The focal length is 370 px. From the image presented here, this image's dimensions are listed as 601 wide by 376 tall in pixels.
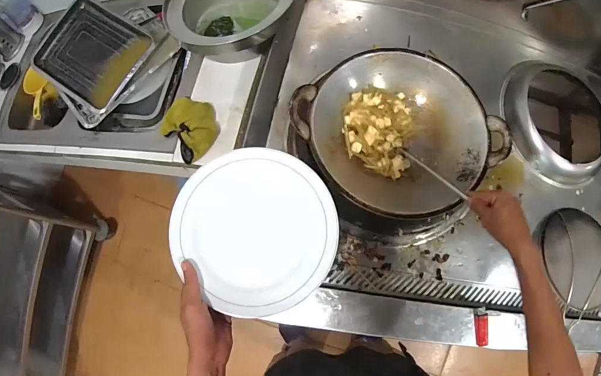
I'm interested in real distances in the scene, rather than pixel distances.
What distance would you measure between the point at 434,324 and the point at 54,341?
142.5 centimetres

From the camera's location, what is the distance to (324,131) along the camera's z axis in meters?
0.645

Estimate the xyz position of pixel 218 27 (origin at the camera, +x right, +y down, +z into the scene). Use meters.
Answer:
(-0.208, -0.392, 0.811)

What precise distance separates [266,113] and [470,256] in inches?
19.66

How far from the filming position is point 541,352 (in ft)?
1.056

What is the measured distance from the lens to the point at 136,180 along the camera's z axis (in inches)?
55.18

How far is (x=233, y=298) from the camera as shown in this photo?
0.463 meters

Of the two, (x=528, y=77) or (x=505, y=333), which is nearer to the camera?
(x=505, y=333)

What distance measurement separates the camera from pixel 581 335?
21.85 inches

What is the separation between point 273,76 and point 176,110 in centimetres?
24.1

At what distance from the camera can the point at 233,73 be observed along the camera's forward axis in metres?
0.826

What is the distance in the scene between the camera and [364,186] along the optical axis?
0.639m

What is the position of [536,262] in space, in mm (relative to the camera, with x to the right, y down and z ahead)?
(295, 86, 382)

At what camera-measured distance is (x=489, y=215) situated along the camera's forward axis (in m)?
0.475

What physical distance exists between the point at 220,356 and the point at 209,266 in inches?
4.69

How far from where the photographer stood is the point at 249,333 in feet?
4.667

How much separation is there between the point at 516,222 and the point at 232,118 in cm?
61.1

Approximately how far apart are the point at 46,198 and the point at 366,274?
1.303 m

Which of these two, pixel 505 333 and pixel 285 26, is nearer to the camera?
pixel 505 333

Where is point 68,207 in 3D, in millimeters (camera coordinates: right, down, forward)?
(-955, 40, 1273)
